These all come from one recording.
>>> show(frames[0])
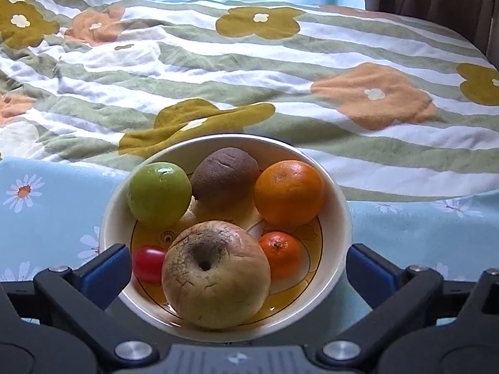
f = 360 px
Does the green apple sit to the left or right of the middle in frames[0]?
left
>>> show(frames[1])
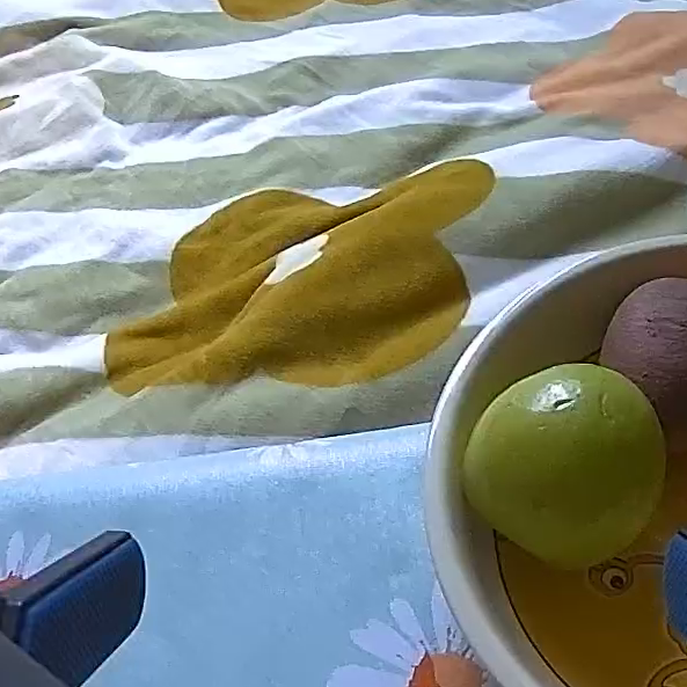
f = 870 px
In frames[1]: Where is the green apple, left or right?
right
